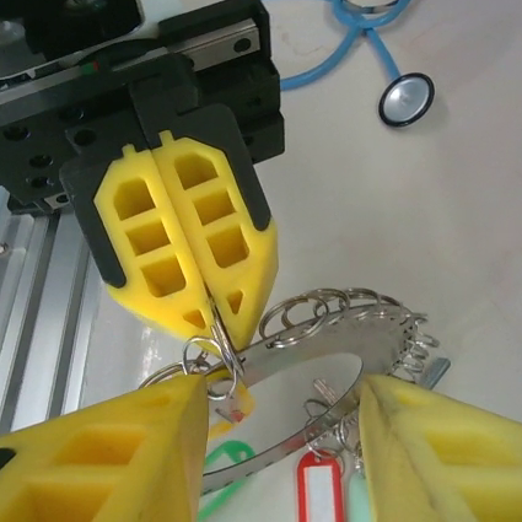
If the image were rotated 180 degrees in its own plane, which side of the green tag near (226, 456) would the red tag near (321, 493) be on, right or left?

Left

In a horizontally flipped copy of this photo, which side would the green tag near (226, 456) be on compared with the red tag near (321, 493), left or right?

Right

